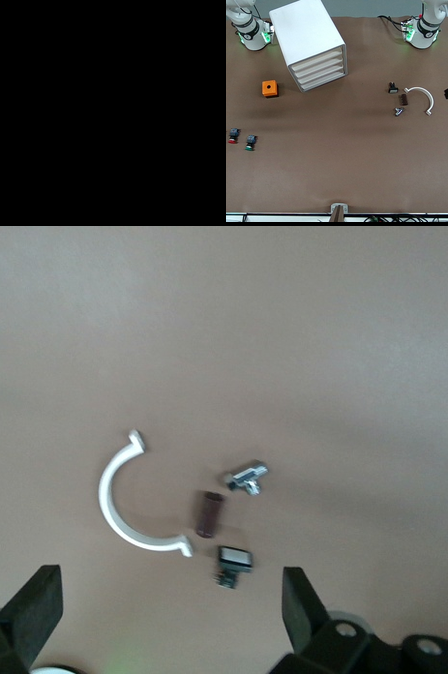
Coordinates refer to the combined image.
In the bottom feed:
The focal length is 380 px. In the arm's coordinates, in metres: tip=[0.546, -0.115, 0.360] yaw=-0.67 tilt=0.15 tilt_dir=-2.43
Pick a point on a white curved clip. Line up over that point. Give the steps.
White curved clip: at (107, 494)
Where the gripper would land: (195, 427)
Offset right in the picture ≈ -0.127 m
Offset up in the picture ≈ -0.092 m
Picture right, in the arm's axes = (cos(yaw), sin(yaw)) = (cos(-0.67), sin(-0.67)) = (0.784, -0.621)
Picture up, in the arm's axes = (-sin(yaw), cos(yaw)) = (0.621, 0.784)
Move = offset right · picture right + offset up · picture up = -0.127 · (0.784, -0.621) + (-0.092) · (0.621, 0.784) = (-0.157, 0.007) m
Target = tip + move = (0.546, -0.115) + (-0.157, 0.007) = (0.389, -0.108) m
Length of the move = √((-0.157)² + 0.007²) = 0.157 m
Lined up to begin with (within 0.02 m)? 0.157 ≥ 0.02, so no
